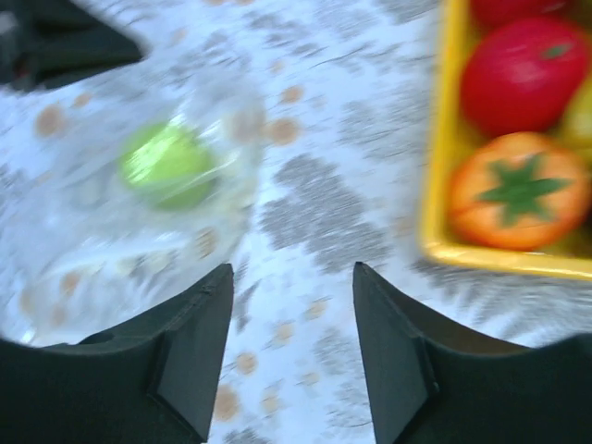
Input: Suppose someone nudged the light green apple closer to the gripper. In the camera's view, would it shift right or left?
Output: Right.
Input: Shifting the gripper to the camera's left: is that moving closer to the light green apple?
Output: Yes.
